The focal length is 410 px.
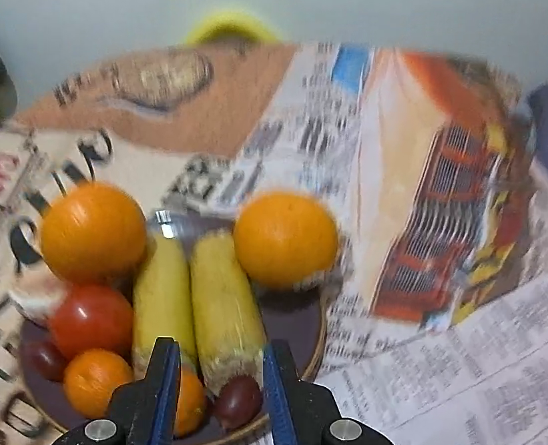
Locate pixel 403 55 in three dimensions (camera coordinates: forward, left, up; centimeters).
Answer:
(49.4, -17.4, 21.9)

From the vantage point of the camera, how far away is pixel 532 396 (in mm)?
188

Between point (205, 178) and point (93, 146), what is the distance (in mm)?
131

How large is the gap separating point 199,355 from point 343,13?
1.188m

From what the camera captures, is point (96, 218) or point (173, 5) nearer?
point (96, 218)

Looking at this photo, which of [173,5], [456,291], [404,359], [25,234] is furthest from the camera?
[173,5]

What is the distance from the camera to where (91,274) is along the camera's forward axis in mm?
215

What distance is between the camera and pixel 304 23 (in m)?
1.162

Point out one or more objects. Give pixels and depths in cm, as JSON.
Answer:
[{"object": "dark plate", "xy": [300, 337], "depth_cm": 22.6}, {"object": "tomato", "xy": [91, 321], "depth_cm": 20.1}, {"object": "newspaper-print cloth", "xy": [464, 377], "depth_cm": 20.5}]

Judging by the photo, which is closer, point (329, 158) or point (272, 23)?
point (329, 158)

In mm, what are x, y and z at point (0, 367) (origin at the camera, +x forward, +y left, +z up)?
(218, 179, -95)

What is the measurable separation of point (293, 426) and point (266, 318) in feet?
0.543

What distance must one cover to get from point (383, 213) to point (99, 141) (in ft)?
0.963

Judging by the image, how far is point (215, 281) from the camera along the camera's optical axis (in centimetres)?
23.4

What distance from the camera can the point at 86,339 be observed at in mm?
198

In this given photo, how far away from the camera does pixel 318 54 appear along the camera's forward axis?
1.755 feet

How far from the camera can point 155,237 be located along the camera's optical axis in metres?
0.263

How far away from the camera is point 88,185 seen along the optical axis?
0.723ft
